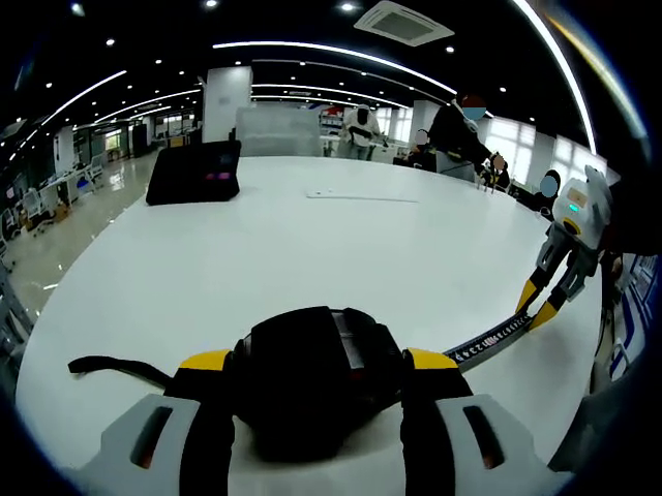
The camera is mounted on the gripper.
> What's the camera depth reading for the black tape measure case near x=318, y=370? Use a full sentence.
Seen from the camera, the black tape measure case near x=318, y=370 lies at a depth of 2.8 in.
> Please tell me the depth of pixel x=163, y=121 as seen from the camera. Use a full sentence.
Relative to the camera, pixel x=163, y=121 sits at a depth of 149.5 in.
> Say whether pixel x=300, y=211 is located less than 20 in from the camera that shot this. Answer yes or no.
Yes
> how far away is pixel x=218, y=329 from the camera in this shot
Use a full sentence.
By my estimate, pixel x=218, y=329 is 6.5 in from the camera.
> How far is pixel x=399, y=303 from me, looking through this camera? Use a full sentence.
By my estimate, pixel x=399, y=303 is 8.6 in from the camera.
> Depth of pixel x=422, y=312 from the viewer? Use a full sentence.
The camera is separated from pixel x=422, y=312 by 8.2 in.
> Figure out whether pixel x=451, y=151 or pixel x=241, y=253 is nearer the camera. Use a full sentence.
Out of pixel x=241, y=253 and pixel x=451, y=151, closest to the camera is pixel x=241, y=253.
